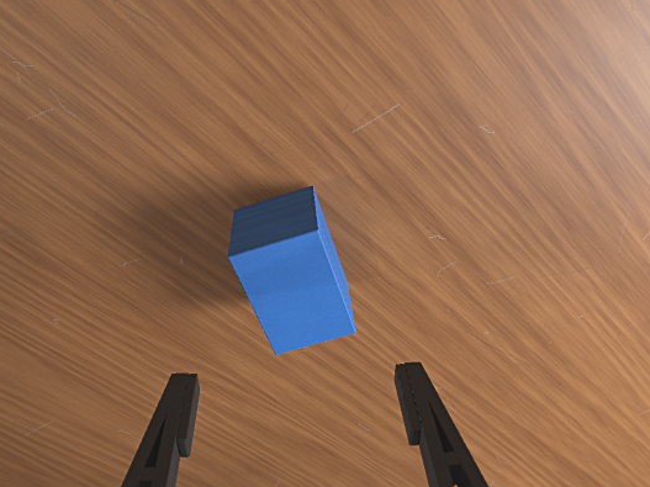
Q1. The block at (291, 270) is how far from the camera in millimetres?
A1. 165 mm, roughly.

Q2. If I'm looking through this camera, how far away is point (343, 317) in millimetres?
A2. The depth is 176 mm.

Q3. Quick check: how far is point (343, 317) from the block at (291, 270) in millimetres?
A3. Somewhere around 24 mm.

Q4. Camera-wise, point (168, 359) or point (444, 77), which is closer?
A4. Point (444, 77) is in front.

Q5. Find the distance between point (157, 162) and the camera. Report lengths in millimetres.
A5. That's 174 mm.

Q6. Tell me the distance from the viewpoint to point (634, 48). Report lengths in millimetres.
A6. I'd say 167 mm.

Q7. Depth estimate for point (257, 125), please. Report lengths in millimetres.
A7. It's about 170 mm away.

